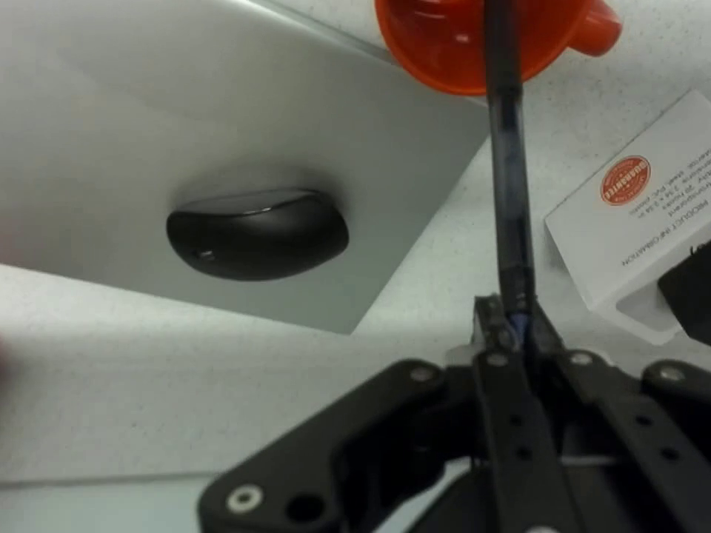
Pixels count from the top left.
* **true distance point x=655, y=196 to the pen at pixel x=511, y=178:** 21 cm
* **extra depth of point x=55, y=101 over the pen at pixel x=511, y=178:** 14 cm
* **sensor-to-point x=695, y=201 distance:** 29 cm
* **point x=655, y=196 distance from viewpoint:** 32 cm
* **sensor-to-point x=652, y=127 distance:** 34 cm
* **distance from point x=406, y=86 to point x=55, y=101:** 18 cm
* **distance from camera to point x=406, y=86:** 30 cm
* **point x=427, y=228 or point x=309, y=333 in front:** Point x=427, y=228
